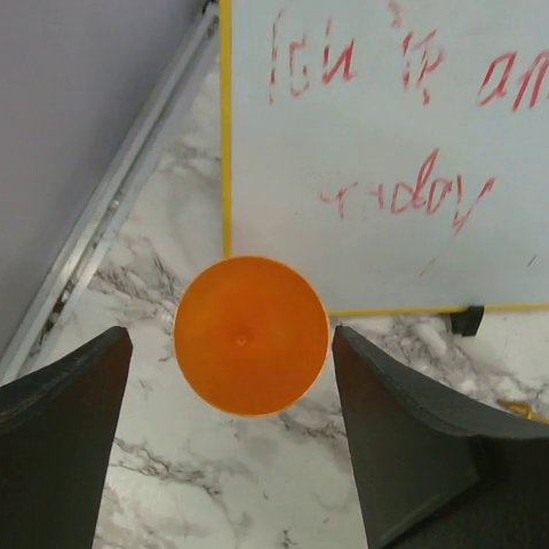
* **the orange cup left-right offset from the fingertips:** 0.3 in to the right
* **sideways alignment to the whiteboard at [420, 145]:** 4.4 in to the right
